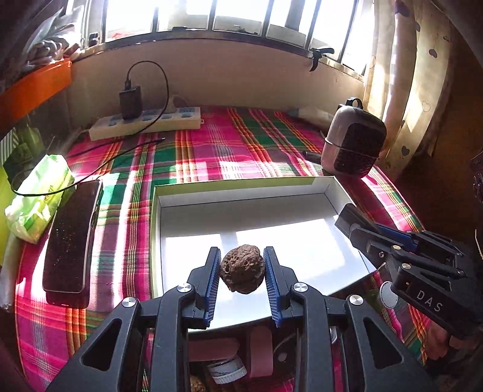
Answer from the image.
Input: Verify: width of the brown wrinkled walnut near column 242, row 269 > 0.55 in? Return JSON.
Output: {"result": true}
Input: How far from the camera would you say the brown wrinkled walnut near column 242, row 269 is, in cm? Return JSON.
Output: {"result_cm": 9.8}
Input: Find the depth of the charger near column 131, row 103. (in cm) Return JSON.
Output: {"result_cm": 28.8}
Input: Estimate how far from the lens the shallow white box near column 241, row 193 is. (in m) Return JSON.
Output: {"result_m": 0.225}
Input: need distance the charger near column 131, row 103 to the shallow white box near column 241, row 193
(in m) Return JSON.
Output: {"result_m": 0.302}
